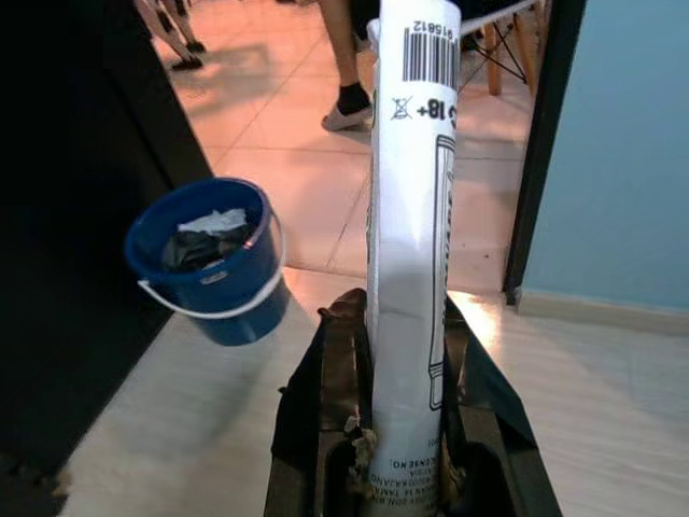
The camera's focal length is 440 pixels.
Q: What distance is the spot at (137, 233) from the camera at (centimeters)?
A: Around 86.6 cm
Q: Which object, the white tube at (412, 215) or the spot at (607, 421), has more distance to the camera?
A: The spot at (607, 421)
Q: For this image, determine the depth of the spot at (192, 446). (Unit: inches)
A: Around 33.4 in
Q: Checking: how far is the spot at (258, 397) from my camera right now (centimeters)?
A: Around 89.1 cm
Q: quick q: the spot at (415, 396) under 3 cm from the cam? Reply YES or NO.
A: NO
